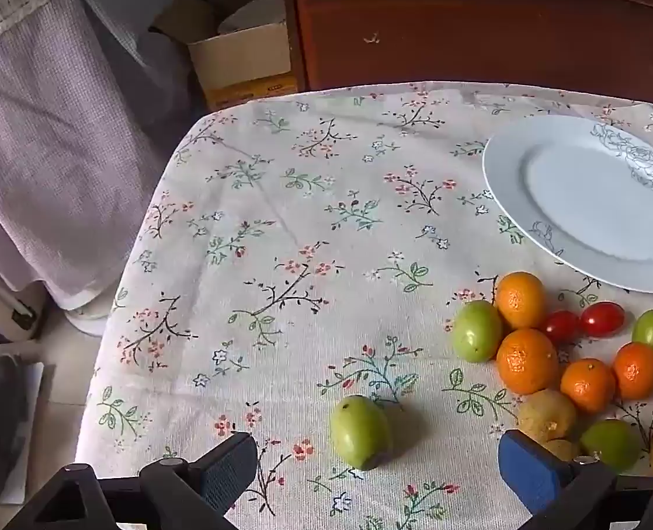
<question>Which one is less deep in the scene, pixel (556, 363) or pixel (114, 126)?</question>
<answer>pixel (556, 363)</answer>
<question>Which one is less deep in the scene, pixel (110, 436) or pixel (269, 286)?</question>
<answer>pixel (110, 436)</answer>
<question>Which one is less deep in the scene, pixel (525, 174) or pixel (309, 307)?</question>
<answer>pixel (309, 307)</answer>
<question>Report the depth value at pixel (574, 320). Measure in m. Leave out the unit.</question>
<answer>0.215</answer>
